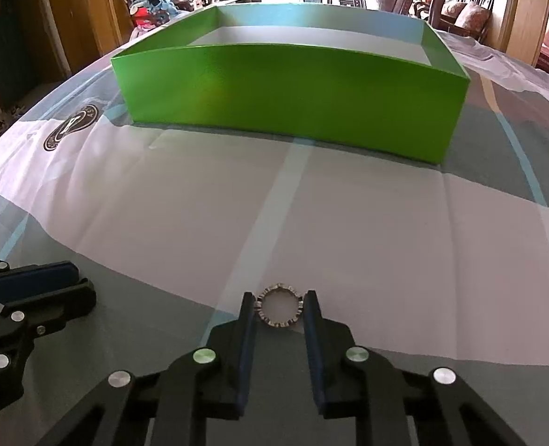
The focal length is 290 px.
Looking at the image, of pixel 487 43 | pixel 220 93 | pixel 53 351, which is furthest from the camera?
pixel 487 43

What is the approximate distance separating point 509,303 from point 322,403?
0.129 metres

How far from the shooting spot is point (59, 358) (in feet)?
0.364

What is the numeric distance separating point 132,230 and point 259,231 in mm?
80

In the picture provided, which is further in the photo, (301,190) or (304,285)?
(301,190)

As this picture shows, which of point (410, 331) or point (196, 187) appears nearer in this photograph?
point (410, 331)

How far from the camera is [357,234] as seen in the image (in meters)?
0.153

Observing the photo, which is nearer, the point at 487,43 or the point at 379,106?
the point at 379,106

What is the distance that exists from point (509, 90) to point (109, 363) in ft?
1.748

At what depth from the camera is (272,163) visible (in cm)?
19.1

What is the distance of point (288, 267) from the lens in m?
0.143

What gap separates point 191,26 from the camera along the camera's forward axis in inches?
10.78

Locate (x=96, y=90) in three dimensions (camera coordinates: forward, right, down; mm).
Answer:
(323, -255, -189)

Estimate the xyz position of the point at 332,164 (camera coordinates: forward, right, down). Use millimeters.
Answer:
(188, 39, -39)

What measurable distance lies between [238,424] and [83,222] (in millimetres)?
162

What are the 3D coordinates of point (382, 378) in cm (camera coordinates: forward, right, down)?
(6.6, 2.9, 4.2)

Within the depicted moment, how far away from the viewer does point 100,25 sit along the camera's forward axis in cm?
218.2

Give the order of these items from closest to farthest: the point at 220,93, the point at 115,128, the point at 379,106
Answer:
1. the point at 379,106
2. the point at 220,93
3. the point at 115,128

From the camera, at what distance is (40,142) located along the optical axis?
0.257 meters

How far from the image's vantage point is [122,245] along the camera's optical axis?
15.6cm

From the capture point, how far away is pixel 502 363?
0.097 metres

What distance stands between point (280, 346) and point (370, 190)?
108 mm

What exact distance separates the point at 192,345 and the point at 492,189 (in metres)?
0.223
